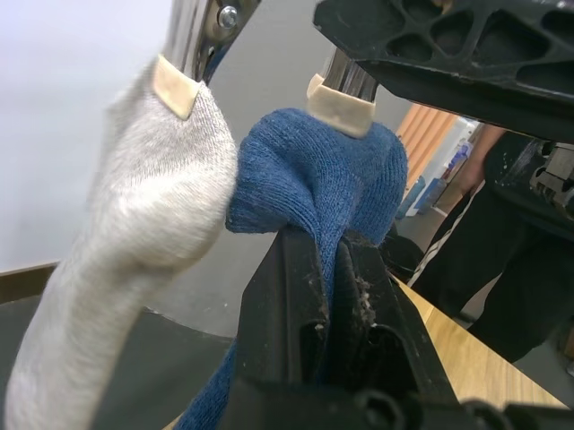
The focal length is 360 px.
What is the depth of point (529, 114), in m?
0.067
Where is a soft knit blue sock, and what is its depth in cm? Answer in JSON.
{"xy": [317, 179], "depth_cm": 9.3}
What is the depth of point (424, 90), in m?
0.077
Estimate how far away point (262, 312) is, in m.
0.064
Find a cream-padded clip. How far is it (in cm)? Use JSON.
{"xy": [350, 114], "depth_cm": 10.4}
